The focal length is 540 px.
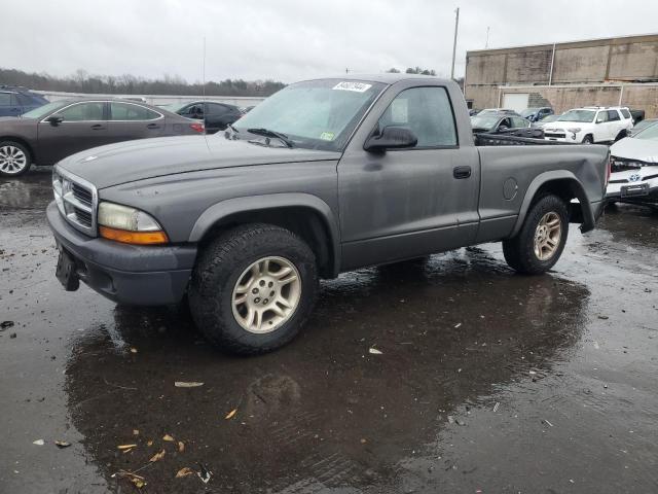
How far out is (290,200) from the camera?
11.3ft

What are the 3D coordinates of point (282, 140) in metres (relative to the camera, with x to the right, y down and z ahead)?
(-0.34, -0.78, 3.96)

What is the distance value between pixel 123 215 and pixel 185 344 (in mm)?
1067

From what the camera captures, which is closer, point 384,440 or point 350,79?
point 384,440

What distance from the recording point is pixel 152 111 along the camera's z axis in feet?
36.3

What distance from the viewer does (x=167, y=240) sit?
3066 mm

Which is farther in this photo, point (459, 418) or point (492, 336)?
point (492, 336)

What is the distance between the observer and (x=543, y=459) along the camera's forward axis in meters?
2.63

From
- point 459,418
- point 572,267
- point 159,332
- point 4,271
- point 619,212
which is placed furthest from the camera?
point 619,212

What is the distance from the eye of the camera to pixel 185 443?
266 cm

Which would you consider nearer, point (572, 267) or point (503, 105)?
point (572, 267)

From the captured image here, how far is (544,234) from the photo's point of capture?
5.39 metres

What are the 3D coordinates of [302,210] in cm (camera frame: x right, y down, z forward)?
(-17, -24, 357)

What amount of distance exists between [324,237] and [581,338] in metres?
2.08

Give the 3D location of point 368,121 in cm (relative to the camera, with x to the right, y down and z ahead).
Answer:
(28, -89, 387)

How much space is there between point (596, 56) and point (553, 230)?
54.1m

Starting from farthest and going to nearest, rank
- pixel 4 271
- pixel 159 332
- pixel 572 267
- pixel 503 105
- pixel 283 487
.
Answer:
pixel 503 105 → pixel 572 267 → pixel 4 271 → pixel 159 332 → pixel 283 487

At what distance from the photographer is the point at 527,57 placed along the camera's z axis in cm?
5691

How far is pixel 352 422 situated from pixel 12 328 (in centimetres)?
252

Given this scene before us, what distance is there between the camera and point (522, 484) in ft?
8.05

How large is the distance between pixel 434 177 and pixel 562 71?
189 ft

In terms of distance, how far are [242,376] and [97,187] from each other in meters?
1.40

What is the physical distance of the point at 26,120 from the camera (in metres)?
9.93
